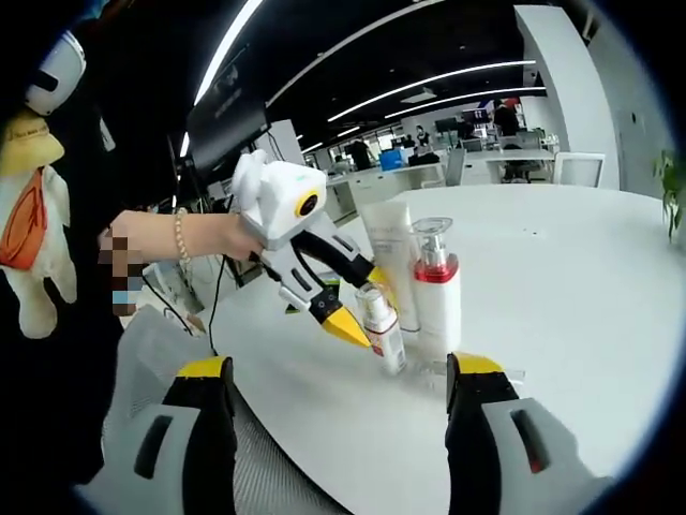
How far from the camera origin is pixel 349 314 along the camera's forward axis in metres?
0.202

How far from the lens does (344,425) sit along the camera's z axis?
0.643ft

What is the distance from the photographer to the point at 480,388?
0.205 ft

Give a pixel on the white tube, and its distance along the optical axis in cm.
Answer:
[391,258], 23.2 cm

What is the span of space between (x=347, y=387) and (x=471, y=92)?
6.583 meters

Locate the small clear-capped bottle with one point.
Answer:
(381, 327)

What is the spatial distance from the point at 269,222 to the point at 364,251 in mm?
456

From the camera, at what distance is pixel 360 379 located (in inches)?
9.93

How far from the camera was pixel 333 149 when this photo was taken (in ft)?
16.932

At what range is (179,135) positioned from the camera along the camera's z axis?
8.912ft

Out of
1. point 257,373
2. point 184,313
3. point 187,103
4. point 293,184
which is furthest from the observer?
point 187,103

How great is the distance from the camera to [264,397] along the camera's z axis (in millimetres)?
258

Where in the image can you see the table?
(557, 279)

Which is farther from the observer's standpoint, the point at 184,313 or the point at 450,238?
the point at 184,313

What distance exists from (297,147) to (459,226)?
486.8 cm

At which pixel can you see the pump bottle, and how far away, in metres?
(436,290), 0.189 metres

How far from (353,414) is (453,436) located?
0.631 ft

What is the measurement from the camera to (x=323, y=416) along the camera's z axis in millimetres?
213

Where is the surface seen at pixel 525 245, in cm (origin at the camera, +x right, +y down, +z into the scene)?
(40.0, -2.7, 36.6)

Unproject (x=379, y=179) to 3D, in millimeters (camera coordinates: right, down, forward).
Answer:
(514, -1005, 2769)

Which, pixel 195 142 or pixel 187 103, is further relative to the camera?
pixel 187 103
